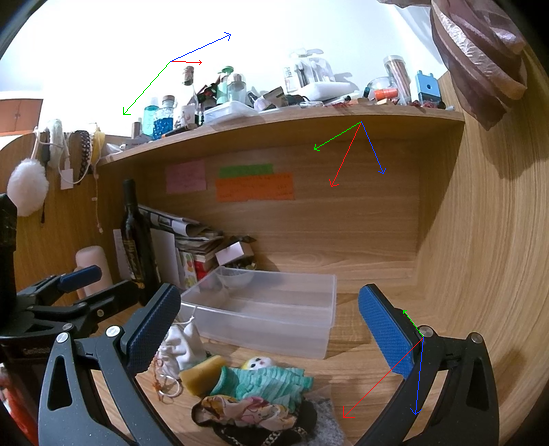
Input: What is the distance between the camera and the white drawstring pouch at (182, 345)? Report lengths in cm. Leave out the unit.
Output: 24.4
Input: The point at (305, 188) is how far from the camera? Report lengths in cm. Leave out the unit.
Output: 49.1
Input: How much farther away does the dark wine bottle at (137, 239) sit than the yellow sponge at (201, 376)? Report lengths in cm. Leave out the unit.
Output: 18.7
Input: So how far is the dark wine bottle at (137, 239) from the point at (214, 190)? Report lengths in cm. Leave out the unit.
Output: 24.5
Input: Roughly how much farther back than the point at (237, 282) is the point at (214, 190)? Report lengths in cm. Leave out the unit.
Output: 9.3
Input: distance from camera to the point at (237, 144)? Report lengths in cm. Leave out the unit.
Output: 41.6
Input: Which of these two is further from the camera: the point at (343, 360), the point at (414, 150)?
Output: point at (414, 150)
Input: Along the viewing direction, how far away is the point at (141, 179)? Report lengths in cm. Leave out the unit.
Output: 57.6
